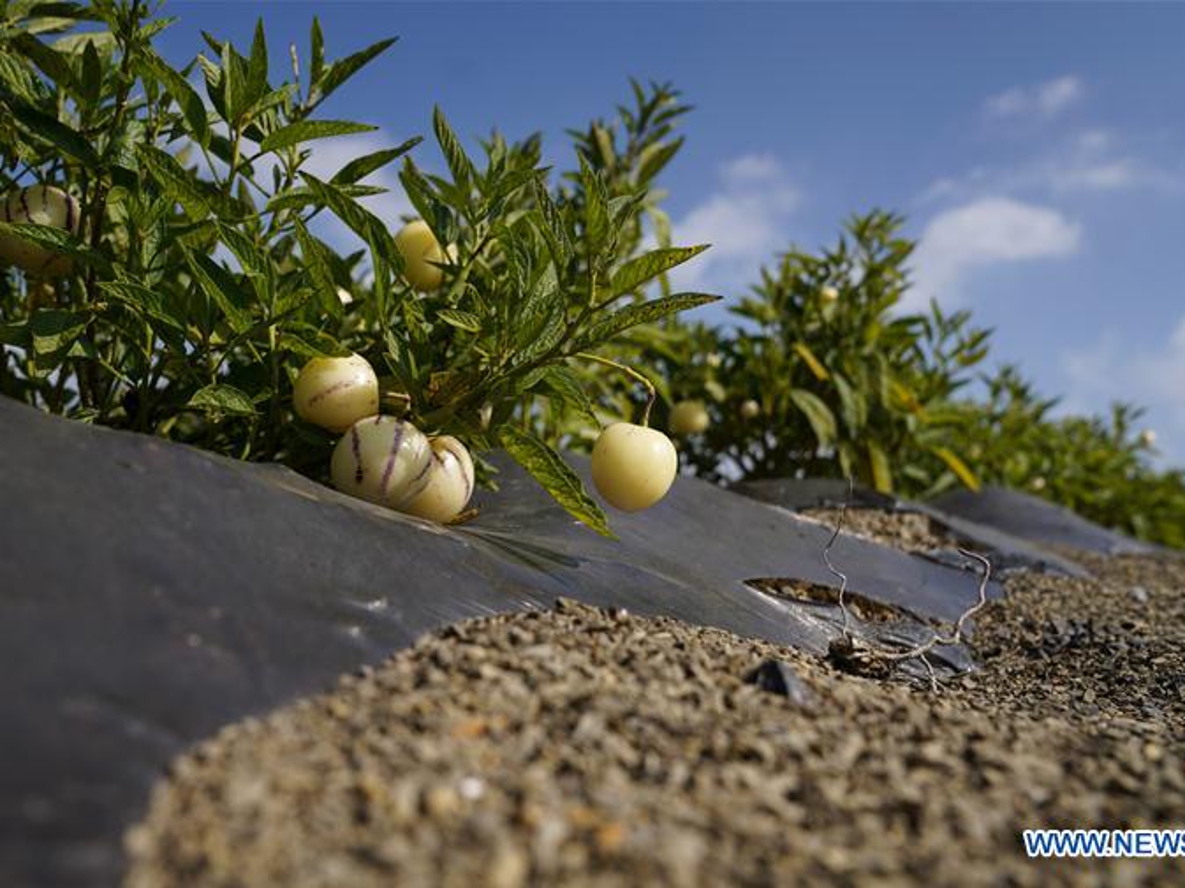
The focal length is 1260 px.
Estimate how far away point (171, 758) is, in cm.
56.5
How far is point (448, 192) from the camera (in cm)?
102.6
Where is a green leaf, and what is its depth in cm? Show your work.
Location: (641, 316)
Opposite edges: (581, 339), (712, 295)
Apparent span = sqrt((712 - 581)^2 + (339 - 295)^2) = 138 px
True span: about 9.6 cm
Depth = focal length * true span / apparent span = 1260 * 9.6 / 138 = 87.7 cm
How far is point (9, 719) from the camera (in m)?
0.549
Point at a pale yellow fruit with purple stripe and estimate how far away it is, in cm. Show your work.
Location: (382, 462)
Opposite edges: (330, 460), (432, 464)
Apparent span = sqrt((432 - 330)^2 + (464 - 460)^2) = 102 px
True span: about 7.7 cm
Depth = focal length * true span / apparent span = 1260 * 7.7 / 102 = 95.1 cm
